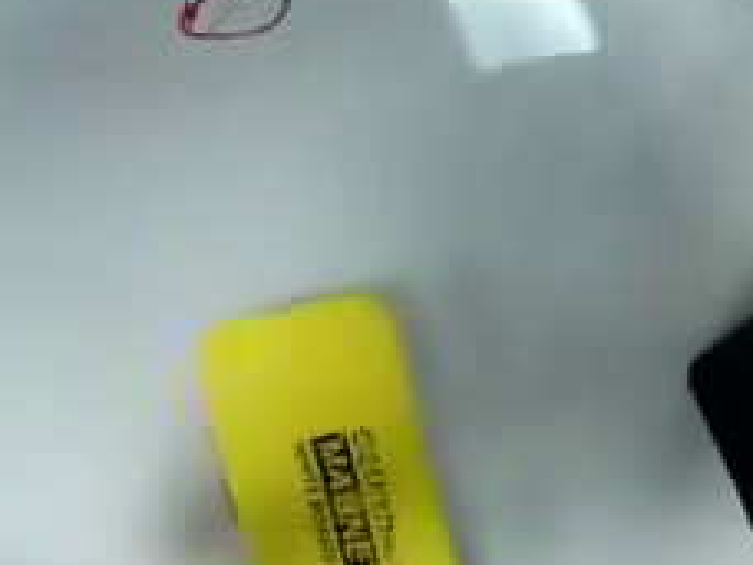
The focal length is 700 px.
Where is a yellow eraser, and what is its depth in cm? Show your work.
Location: (312, 404)
Opposite edges: (248, 546), (437, 499)
Apparent span = √((437 − 248)² + (546 − 499)²) = 195 px
True span ≈ 4.6 cm
Depth = focal length × true span / apparent span = 700 × 4.6 / 195 = 16.5 cm
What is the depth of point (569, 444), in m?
0.206
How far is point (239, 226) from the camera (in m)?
0.192
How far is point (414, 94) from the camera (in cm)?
21.1
